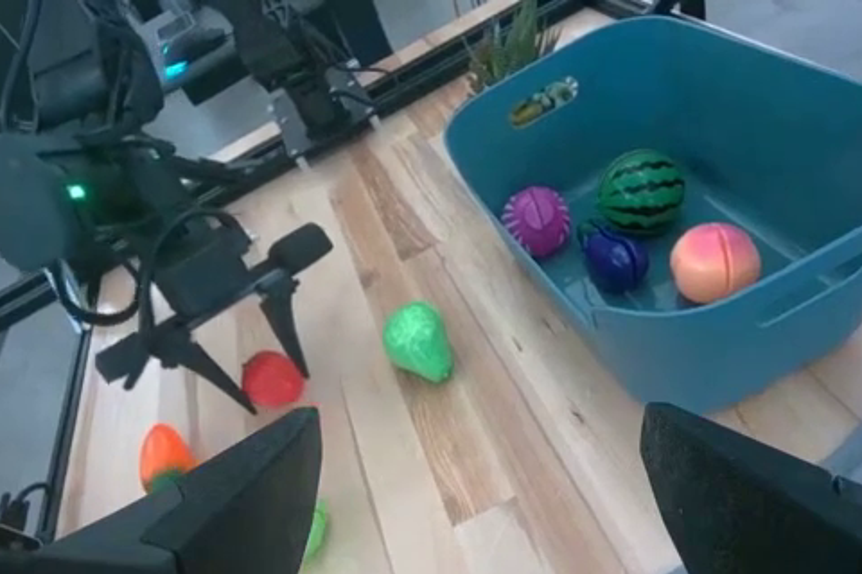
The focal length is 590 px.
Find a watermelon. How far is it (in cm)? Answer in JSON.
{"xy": [643, 189], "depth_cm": 41.5}
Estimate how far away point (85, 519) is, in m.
0.48
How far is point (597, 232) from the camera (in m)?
0.42
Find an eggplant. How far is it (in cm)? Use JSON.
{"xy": [611, 257], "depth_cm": 40.8}
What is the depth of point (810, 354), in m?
0.32
